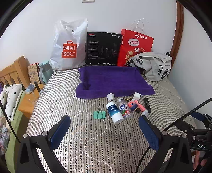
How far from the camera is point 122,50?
1.504 feet

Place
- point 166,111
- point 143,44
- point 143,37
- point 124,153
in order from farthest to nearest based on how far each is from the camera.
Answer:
point 143,44 > point 143,37 > point 166,111 > point 124,153

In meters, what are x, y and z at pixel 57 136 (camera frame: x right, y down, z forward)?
(-0.050, 0.047, 0.066)

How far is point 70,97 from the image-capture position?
33.2cm

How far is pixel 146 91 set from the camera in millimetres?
361

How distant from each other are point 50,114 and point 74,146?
15.8 centimetres

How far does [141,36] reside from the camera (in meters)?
0.387

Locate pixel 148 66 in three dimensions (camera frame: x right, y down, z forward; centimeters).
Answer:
(27.1, -15.7, 43.2)

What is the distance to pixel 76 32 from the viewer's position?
357 millimetres

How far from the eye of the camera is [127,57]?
48.4 centimetres

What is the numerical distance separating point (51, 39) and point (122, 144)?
725 mm

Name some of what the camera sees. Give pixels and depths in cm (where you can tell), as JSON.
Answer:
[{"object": "blue label", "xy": [114, 110], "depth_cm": 26.4}, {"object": "wooden bedside stand", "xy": [28, 101]}, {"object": "white wall", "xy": [119, 13]}, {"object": "clear candy bottle", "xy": [124, 108]}, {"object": "black cardboard headset box", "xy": [103, 49], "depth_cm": 46.0}, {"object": "purple towel", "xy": [112, 81], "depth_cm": 42.2}]

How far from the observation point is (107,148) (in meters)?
0.200

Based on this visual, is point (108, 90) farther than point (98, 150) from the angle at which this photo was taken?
Yes

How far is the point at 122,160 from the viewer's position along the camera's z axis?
17.2cm

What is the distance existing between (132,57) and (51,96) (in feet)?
1.723

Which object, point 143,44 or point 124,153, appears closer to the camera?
point 124,153

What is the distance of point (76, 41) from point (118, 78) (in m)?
0.321
